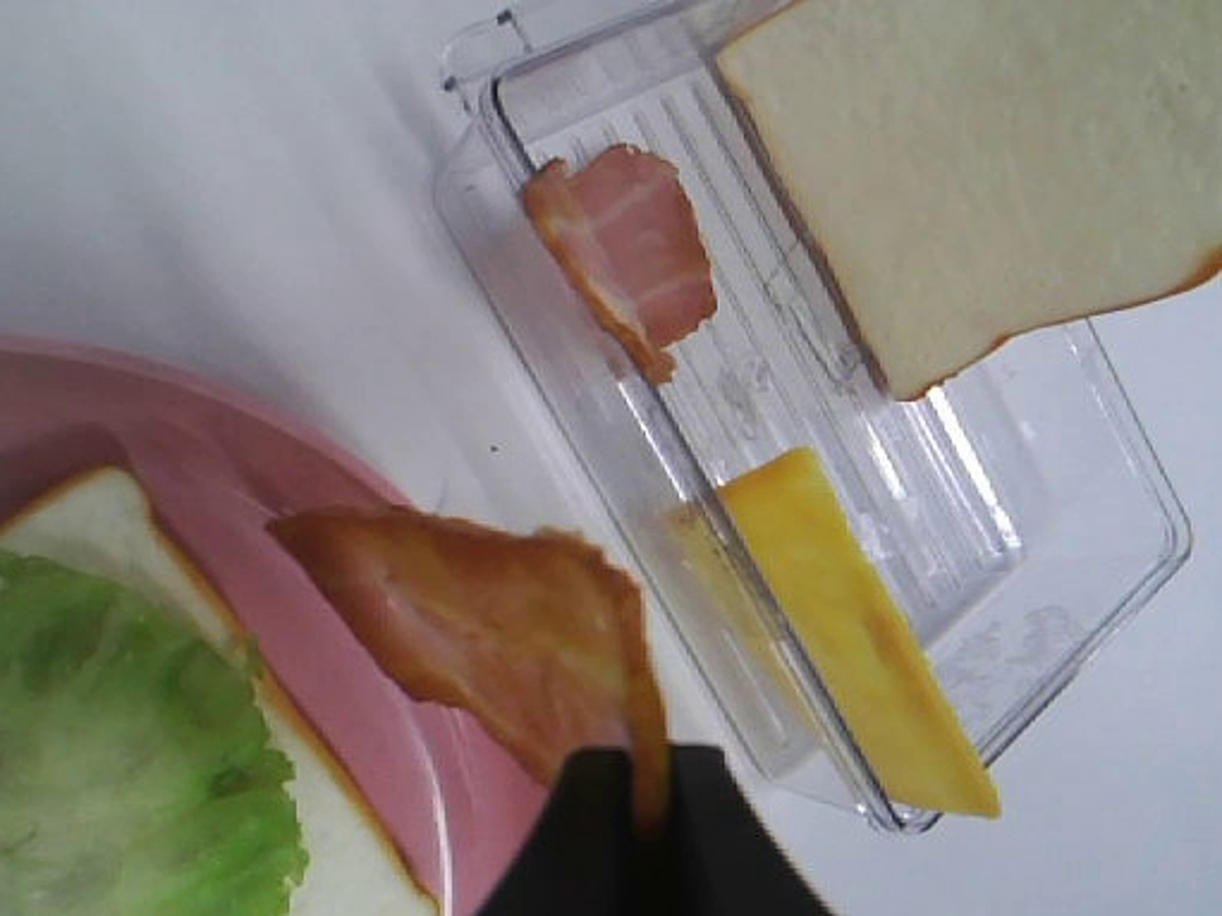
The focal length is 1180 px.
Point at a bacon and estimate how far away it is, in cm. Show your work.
Position in the image: (618, 226)
Opposite edges: (585, 167), (692, 332)
Size in the image = √((692 − 585)² + (332 − 167)²) = 197 px
True size ≈ 4.7 cm
Distance from the camera = focal length × true size ÷ size in the image = 1180 × 4.7 ÷ 197 = 28.2 cm
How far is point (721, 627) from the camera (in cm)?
28.3
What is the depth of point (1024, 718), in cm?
27.9
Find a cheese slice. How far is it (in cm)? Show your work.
Position in the image: (857, 634)
Opposite edges: (762, 466), (951, 811)
Size in the image = √((951 − 762)² + (811 − 466)²) = 393 px
True size ≈ 7.9 cm
Distance from the camera = focal length × true size ÷ size in the image = 1180 × 7.9 ÷ 393 = 23.7 cm
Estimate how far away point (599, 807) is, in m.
0.102
